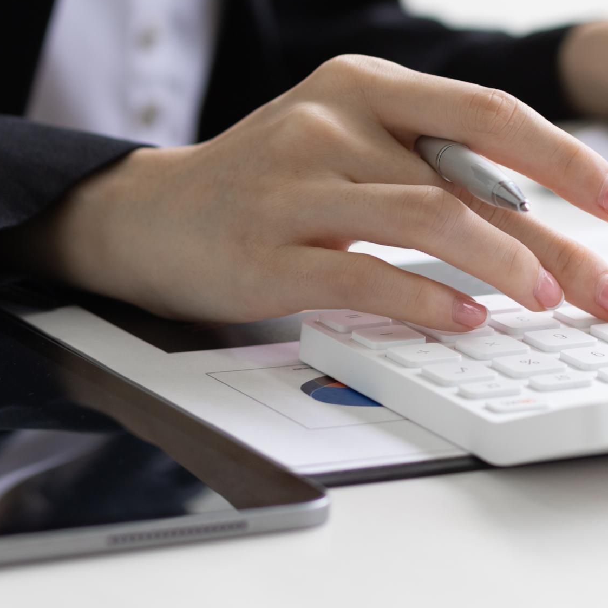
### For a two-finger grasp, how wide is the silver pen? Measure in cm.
0.9 centimetres

